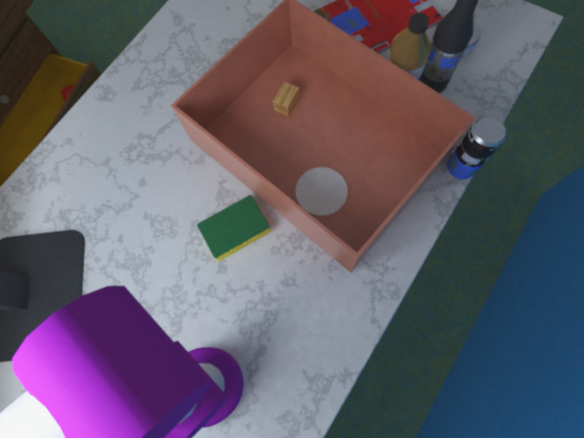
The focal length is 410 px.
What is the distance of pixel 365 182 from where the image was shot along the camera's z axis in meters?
0.752

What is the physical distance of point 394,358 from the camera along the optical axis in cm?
125.5

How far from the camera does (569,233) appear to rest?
993 millimetres

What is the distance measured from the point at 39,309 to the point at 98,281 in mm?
105

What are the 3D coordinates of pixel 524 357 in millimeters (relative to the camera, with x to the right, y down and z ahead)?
(486, 290, 852)

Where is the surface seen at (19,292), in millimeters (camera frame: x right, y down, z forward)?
(-460, 124, 691)

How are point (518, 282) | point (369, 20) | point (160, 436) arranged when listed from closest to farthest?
1. point (160, 436)
2. point (369, 20)
3. point (518, 282)

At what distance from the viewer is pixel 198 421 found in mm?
458

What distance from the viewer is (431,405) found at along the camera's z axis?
1.210m

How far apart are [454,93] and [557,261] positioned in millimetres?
493

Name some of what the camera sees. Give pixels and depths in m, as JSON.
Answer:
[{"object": "block", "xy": [286, 98], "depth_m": 0.778}, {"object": "sponge", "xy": [234, 228], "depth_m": 0.706}, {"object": "can", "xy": [476, 147], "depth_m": 0.638}, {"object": "coaster", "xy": [321, 191], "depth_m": 0.747}]

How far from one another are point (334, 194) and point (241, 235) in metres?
0.185

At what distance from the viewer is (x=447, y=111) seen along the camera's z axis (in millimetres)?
679

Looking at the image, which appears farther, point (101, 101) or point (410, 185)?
point (101, 101)

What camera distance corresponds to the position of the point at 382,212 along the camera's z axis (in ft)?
2.405

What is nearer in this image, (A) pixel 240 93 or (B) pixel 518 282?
(A) pixel 240 93

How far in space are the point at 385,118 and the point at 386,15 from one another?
0.241 m

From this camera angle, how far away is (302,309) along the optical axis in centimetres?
69.1
